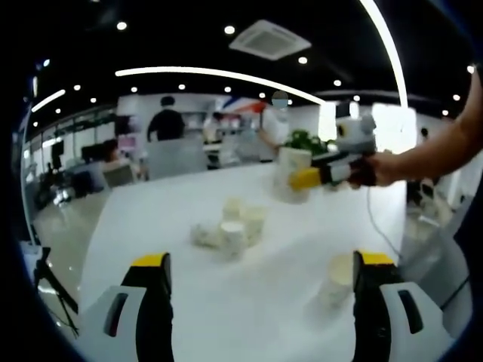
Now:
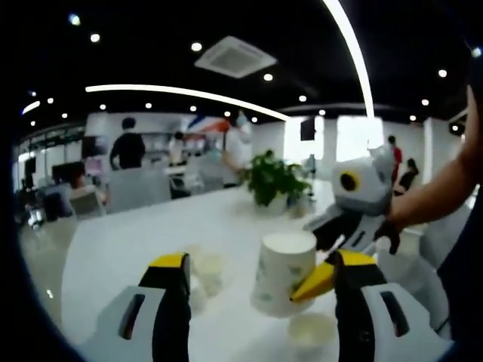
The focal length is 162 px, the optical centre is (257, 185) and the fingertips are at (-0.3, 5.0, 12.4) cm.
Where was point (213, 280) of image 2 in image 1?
[256, 229]
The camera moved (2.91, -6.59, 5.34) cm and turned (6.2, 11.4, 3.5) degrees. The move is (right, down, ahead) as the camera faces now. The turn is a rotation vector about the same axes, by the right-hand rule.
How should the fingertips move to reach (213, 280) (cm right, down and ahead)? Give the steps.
Match in image 1: (256, 229)
Lens distortion: too large to triangulate
Depth ≈ 30.7 cm
Right of the camera ≈ -10.0 cm
Down from the camera ≈ 21.3 cm
From the fingertips = (right, down, depth) − fingertips = (-10.0, 21.3, 30.7) − (-0.3, 5.0, 12.4) = (-9.7, 16.3, 18.3) cm
Between the fingers? no
